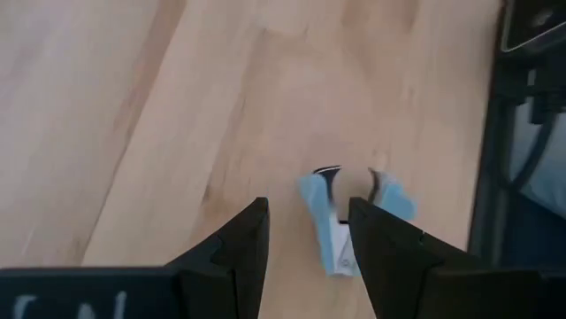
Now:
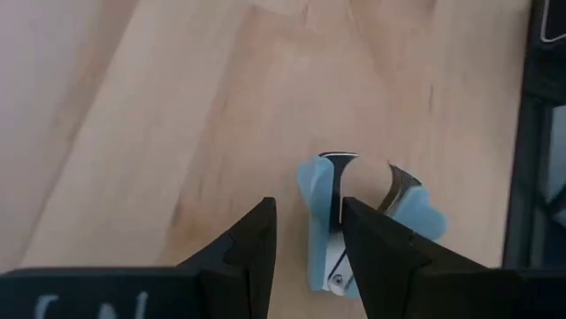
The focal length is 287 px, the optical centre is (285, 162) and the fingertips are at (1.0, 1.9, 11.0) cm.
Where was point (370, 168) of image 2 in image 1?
[354, 172]
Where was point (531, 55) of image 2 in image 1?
[499, 59]
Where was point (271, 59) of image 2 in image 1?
[278, 73]
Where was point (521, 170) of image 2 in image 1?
[487, 160]
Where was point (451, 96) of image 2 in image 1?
[427, 96]
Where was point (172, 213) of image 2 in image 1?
[203, 195]
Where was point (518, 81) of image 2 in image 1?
[486, 81]
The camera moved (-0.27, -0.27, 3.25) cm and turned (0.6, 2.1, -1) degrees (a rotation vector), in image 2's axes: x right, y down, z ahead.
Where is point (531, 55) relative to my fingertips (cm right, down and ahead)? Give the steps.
Match in image 1: (499, 59)
Lens distortion: small
Without the rotation = (499, 59) rotated by (-0.6, -2.1, 1) degrees = (484, 69)
Disparity in x = 484 - 531 = -47 px
Pixels from centre = 484 - 285 = 199 px
Depth = (focal length × move right - pixels from centre × move ahead) / disparity = (287 × (-0.27) - 199 × 3.25) / (-47) = (-77.49 - 646.75) / (-47) = -724.24 / (-47) = 15.4 cm
Right of the camera ≈ 13.4 cm
Down from the camera ≈ -5.8 cm
Offset = (right, down, depth) - fingertips = (13.4, -5.8, 15.4) - (1.0, 1.9, 11.0) = (12.4, -7.7, 4.4) cm
Would closing now pinch that exact spot? no
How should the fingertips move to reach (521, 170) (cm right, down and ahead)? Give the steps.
Match in image 1: (487, 160)
Lens distortion: small
Without the rotation = (487, 160) rotated by (-0.6, -2.1, 1) degrees = (472, 166)
Disparity in x = 472 - 521 = -49 px
Pixels from centre = 472 - 285 = 187 px
Depth = (focal length × move right - pixels from centre × move ahead) / disparity = (287 × (-0.27) - 187 × 3.25) / (-49) = (-77.49 - 607.75) / (-49) = -685.24 / (-49) = 14.0 cm
Right of the camera ≈ 11.7 cm
Down from the camera ≈ 0.4 cm
Offset = (right, down, depth) - fingertips = (11.7, 0.4, 14.0) - (1.0, 1.9, 11.0) = (10.7, -1.5, 3.0) cm
Would closing now pinch that exact spot? no
